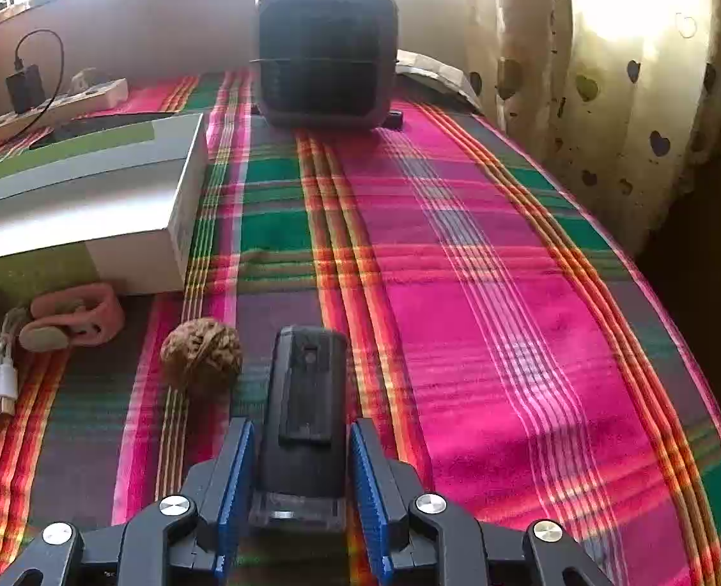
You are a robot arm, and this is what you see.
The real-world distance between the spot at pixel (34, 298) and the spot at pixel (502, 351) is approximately 21.9cm.
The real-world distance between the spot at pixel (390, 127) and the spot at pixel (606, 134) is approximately 57.1cm.
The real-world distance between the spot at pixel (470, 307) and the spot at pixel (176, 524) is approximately 15.0cm.
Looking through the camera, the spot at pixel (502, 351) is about 16.1cm away.
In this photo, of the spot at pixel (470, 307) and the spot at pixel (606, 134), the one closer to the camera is the spot at pixel (470, 307).
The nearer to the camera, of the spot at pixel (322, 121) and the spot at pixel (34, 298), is the spot at pixel (34, 298).
